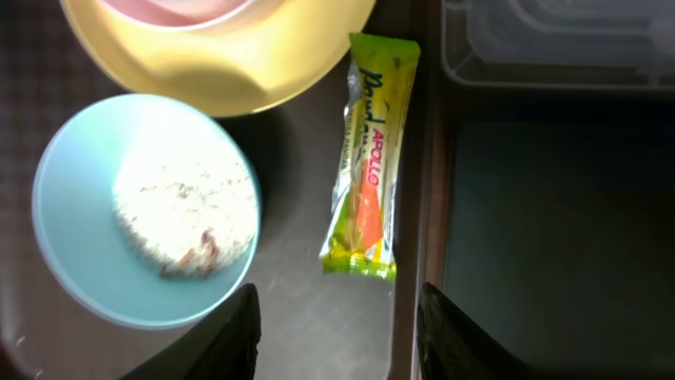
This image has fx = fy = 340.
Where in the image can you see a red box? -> Not found
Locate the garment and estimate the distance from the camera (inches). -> No garment in view
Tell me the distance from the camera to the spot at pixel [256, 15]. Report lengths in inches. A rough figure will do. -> Approximately 8 in
